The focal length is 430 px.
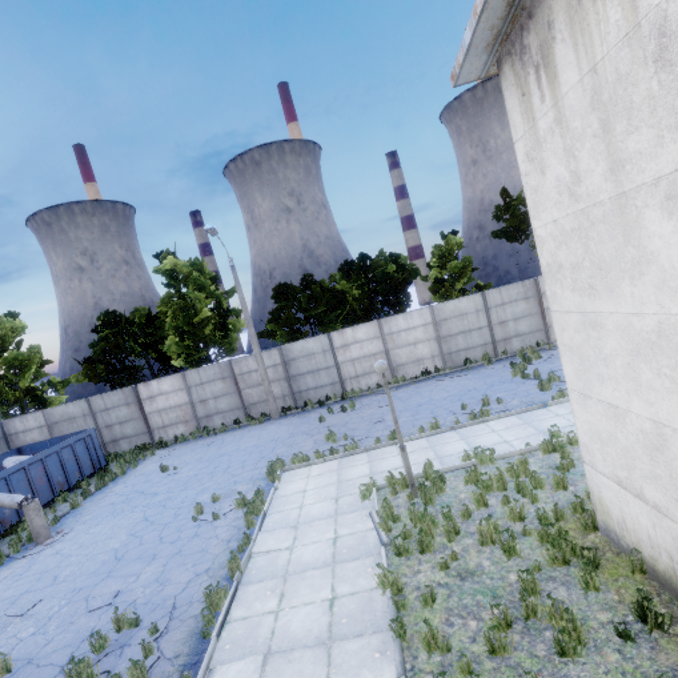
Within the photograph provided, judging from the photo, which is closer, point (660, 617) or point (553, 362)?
point (660, 617)

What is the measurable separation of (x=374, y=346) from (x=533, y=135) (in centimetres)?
1797

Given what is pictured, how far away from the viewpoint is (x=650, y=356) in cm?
499

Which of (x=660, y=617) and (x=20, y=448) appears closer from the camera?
(x=660, y=617)

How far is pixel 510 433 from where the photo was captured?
12.7 m

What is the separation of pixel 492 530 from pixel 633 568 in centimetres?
212

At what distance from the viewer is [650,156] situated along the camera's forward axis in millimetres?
4297

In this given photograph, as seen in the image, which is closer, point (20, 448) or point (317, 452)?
point (317, 452)

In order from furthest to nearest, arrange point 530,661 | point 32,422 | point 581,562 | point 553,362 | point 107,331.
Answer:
point 107,331 > point 32,422 > point 553,362 > point 581,562 > point 530,661

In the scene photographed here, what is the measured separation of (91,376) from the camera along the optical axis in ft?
95.1

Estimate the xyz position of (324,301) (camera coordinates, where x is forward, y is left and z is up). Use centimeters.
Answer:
(2564, 91, 217)

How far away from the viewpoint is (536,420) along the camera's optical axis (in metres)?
13.2

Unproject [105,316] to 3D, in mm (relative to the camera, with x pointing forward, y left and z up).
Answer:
(28822, 15931, 1472)

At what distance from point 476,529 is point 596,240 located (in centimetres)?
549

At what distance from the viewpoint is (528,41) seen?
19.3 ft

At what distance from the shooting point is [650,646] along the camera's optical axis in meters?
5.09

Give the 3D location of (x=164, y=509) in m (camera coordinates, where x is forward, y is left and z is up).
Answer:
(13.86, 5.82, -5.71)

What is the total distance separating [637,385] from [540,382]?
11.0 m

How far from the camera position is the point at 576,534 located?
294 inches

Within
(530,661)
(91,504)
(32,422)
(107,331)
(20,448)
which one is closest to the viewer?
(530,661)

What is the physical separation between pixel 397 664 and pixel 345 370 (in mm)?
18695

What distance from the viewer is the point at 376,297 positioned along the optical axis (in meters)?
31.0

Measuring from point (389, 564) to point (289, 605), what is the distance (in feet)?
6.49
